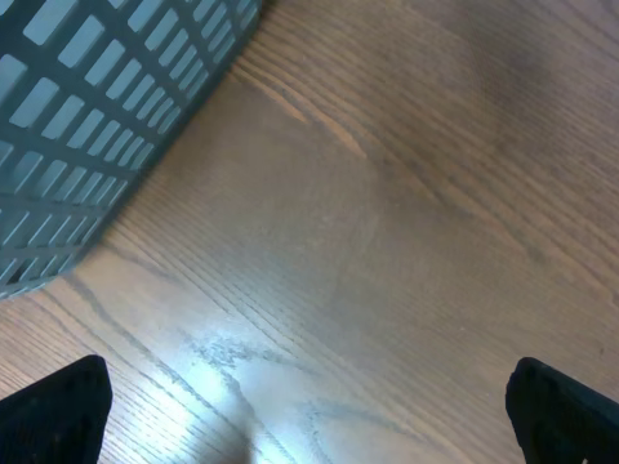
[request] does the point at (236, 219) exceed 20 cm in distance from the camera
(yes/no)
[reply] yes
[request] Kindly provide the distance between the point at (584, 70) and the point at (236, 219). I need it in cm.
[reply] 33.6 cm
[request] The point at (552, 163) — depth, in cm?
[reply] 36.6 cm
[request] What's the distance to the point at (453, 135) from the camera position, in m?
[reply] 0.371 m
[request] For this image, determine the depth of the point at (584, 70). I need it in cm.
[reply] 36.9 cm
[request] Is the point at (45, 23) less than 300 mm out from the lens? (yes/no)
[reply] yes
